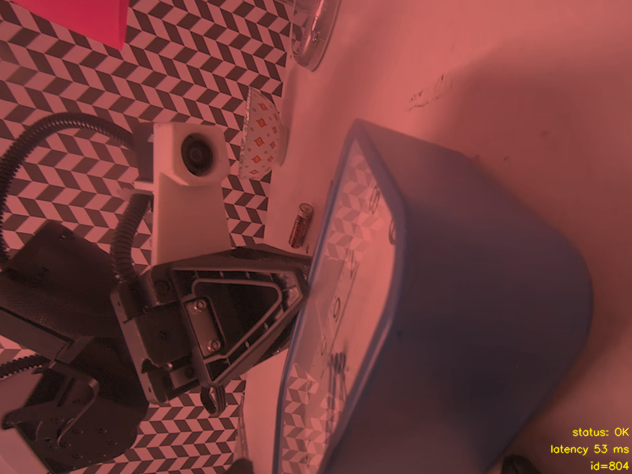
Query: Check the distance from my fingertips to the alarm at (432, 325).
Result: Approximately 52 millimetres.
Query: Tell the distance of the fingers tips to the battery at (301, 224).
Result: Approximately 220 millimetres.
